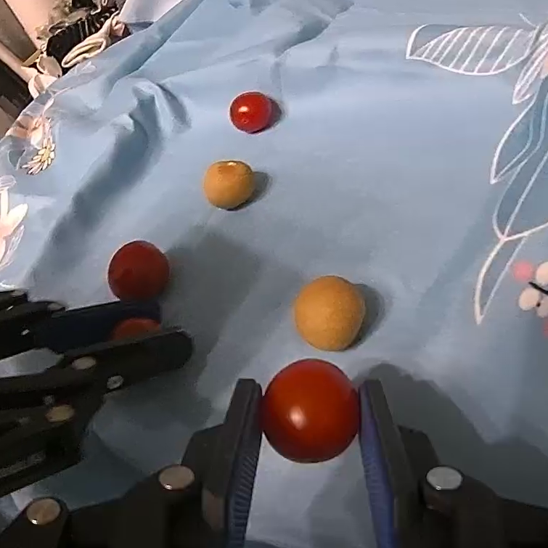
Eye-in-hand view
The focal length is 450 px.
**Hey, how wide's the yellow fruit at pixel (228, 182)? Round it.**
Maybe 0.03 m.

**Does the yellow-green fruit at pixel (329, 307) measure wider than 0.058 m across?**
No.

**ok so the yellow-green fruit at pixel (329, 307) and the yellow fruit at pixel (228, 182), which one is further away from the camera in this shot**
The yellow fruit, by depth.

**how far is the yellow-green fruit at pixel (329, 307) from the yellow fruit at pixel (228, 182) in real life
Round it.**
Close to 0.10 m.

